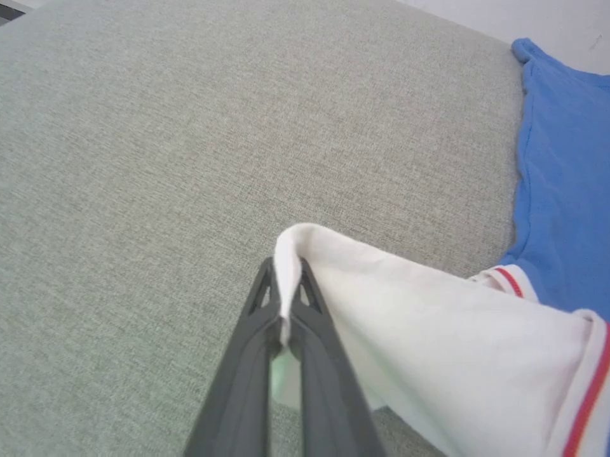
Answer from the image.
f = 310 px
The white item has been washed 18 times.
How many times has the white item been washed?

18 times

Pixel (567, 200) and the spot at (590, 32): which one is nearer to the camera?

pixel (567, 200)

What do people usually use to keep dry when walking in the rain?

An umbrella or raincoat

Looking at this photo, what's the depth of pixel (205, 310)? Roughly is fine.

13 cm

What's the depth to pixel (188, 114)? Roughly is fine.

18 cm

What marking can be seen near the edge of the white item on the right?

It has a red stripe along its edge.

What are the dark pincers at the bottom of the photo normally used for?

Gripping and picking things up

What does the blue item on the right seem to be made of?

It seems to be made of soft fabric.

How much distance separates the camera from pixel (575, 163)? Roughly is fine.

19 cm

